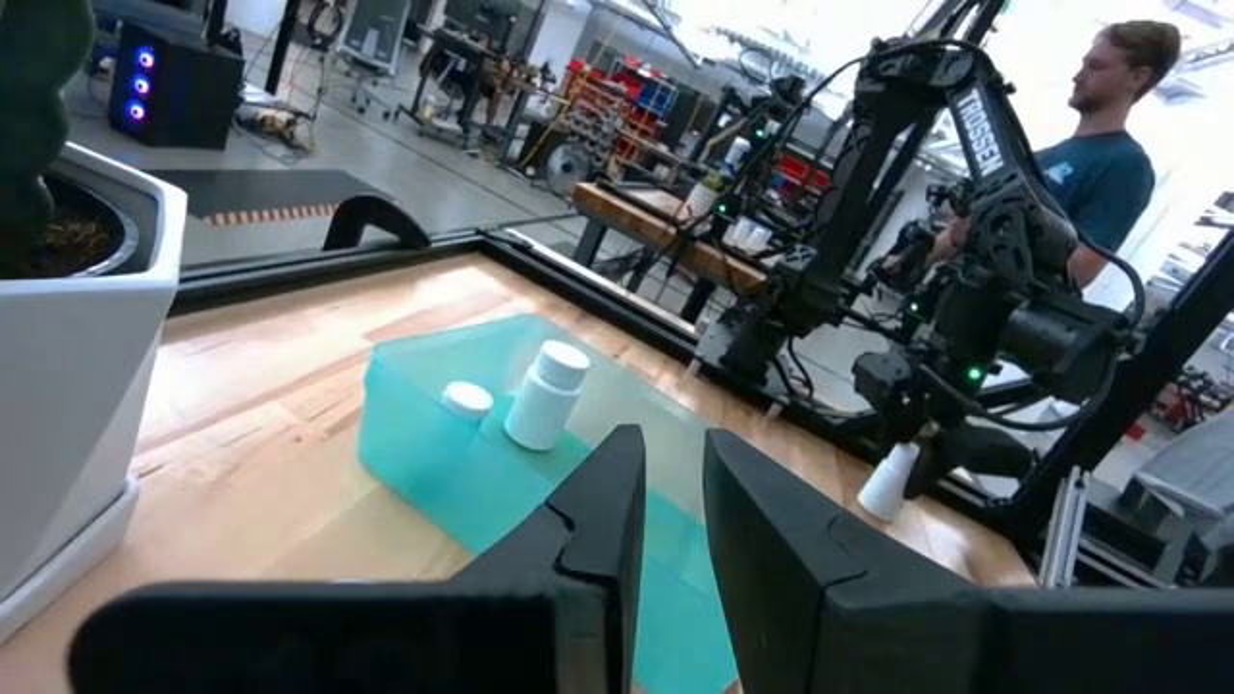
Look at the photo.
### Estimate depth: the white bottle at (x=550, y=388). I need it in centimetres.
42.9

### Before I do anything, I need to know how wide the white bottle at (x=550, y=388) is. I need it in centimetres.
3.9

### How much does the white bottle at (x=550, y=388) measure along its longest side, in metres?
0.079

